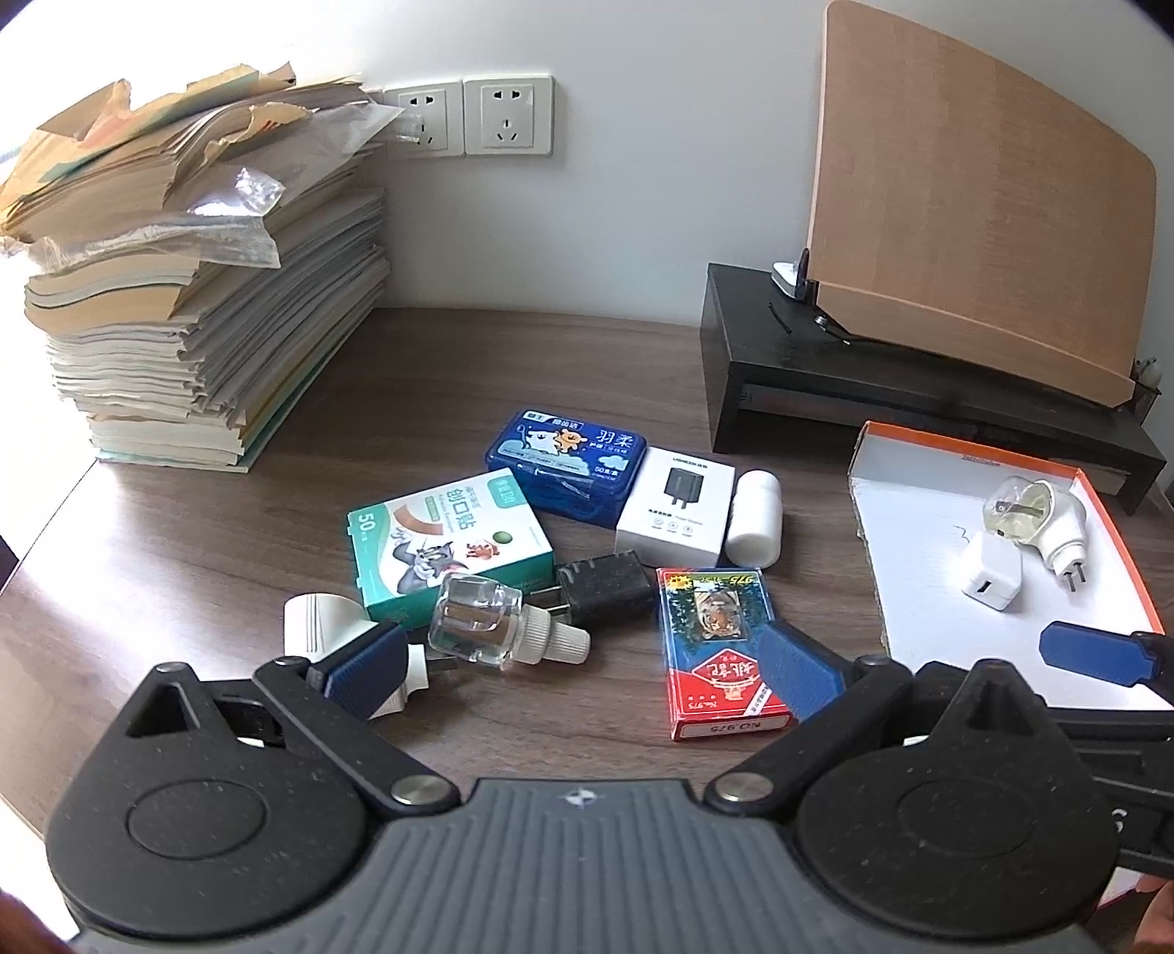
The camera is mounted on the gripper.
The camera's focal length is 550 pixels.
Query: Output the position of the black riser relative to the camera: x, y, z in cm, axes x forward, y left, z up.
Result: (32.5, -20.1, 7.5)
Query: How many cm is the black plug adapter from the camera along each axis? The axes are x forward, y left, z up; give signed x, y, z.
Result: (26.9, -1.0, -4.5)
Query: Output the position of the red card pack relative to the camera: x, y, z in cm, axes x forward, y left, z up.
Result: (24.6, -6.6, -7.2)
